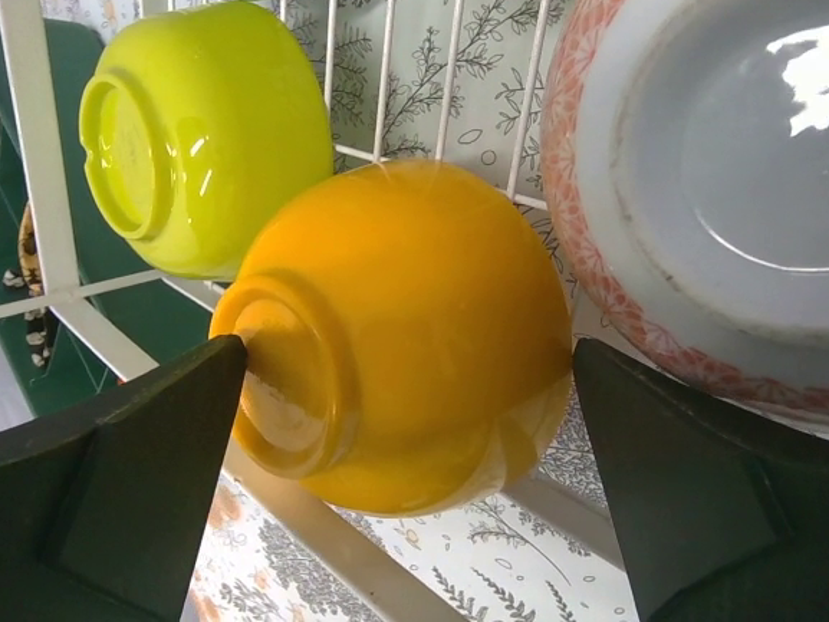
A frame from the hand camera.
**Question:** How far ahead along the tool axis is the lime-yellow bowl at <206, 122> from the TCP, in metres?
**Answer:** 0.069 m

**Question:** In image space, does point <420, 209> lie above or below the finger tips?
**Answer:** above

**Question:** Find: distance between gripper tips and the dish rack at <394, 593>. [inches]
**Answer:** 2.4 in

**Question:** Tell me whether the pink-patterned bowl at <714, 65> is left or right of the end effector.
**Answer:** right

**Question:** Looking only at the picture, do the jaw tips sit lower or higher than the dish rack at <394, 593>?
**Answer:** higher

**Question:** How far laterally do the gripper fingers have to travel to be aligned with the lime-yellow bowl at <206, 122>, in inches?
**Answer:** left by 2.5 in

